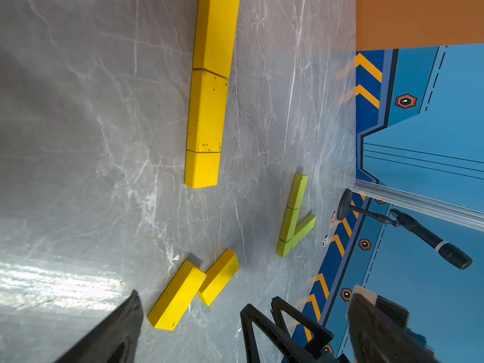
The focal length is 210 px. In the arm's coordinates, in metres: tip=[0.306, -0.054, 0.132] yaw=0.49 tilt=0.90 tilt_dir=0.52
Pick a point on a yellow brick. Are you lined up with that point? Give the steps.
Yellow brick: at (202, 164)
Spot straight below the gripper: (127, 213)
Gap right in the image ≈ 0.063 m
Gap up in the image ≈ 0.022 m
Image right, in the arm's axes = (cos(yaw), sin(yaw)) = (cos(0.49), sin(0.49)) = (0.882, 0.471)
Image up, in the arm's axes = (-sin(yaw), cos(yaw)) = (-0.471, 0.882)
Move = gap right * image right + gap up * image up = 0.063 * (0.882, 0.471) + 0.022 * (-0.471, 0.882) = (0.045, 0.049) m
New position = tip + move = (0.306, -0.054) + (0.045, 0.049) = (0.351, -0.005) m
Length of the move = sqrt(0.045^2 + 0.049^2) = 0.067 m
Lined up (within 0.02 m)? 0.067 >= 0.02, so no
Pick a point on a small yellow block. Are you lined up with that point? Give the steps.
Small yellow block: at (290, 220)
Spot straight below the gripper: (127, 213)
Gap right in the image ≈ 0.254 m
Gap up in the image ≈ -0.136 m
Image right, in the arm's axes = (cos(yaw), sin(yaw)) = (cos(0.49), sin(0.49)) = (0.882, 0.471)
Image up, in the arm's axes = (-sin(yaw), cos(yaw)) = (-0.471, 0.882)
Move = gap right * image right + gap up * image up = 0.254 * (0.882, 0.471) + (-0.136) * (-0.471, 0.882) = (0.288, 0.000) m
New position = tip + move = (0.306, -0.054) + (0.288, 0.000) = (0.594, -0.054) m
Length of the move = sqrt(0.288^2 + 0.000^2) = 0.288 m
Lined up (within 0.02 m)? 0.288 >= 0.02, so no
